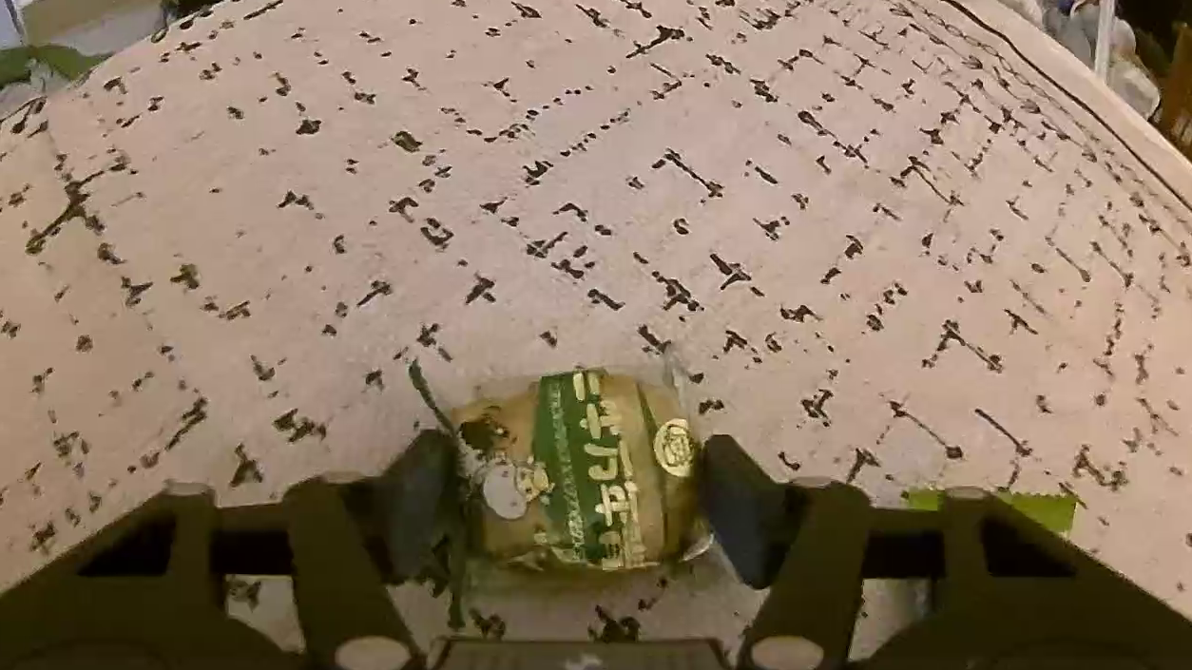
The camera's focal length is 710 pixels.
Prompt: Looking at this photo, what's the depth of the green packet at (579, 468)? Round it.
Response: 0.13m.

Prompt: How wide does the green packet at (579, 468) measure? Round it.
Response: 0.05m.

